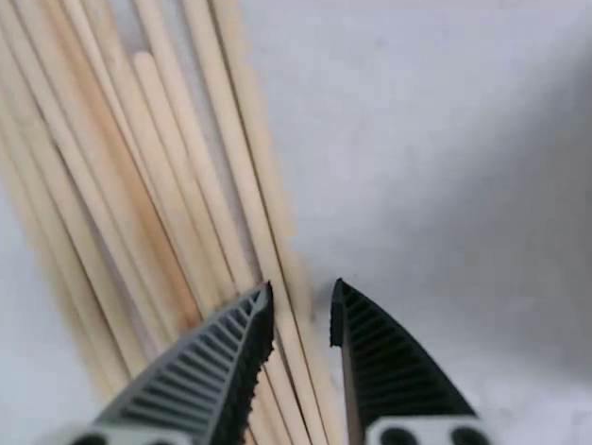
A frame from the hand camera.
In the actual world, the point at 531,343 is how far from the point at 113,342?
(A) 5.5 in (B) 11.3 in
A

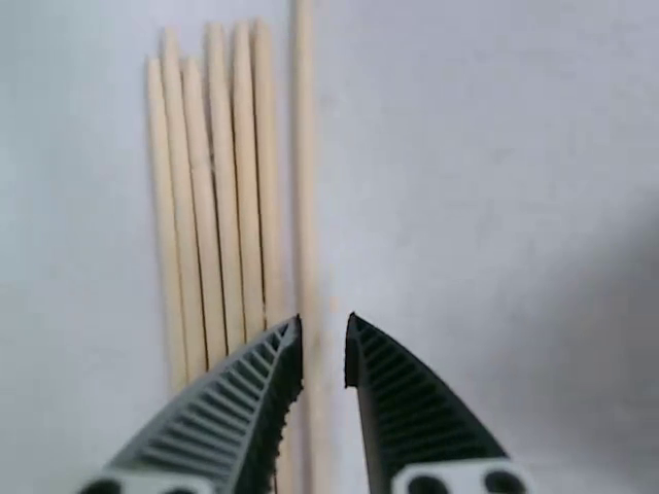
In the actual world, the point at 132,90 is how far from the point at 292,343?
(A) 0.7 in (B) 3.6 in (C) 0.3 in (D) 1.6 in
B

